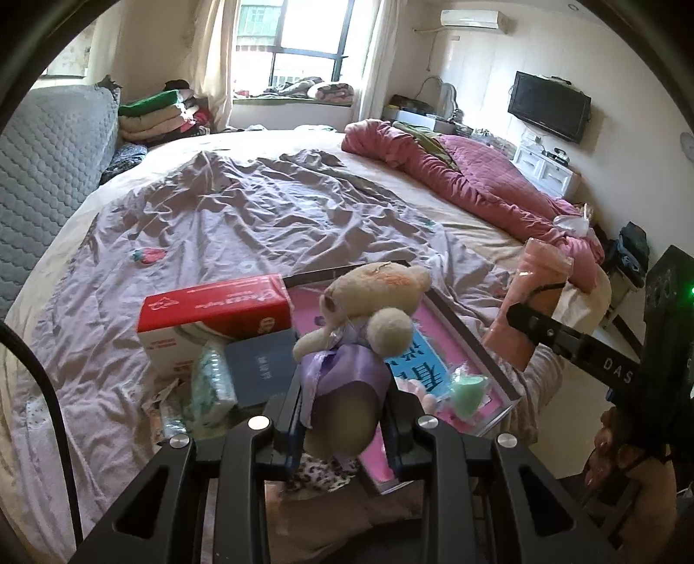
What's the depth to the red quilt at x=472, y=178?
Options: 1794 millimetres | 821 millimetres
821 millimetres
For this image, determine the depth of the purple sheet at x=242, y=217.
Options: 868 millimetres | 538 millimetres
538 millimetres
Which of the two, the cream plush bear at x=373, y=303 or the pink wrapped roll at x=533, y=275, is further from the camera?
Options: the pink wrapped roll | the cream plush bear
the pink wrapped roll
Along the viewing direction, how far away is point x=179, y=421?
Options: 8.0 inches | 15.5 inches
8.0 inches
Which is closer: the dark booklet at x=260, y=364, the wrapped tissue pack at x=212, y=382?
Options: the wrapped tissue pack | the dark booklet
the wrapped tissue pack
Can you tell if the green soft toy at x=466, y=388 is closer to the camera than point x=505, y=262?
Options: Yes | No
Yes
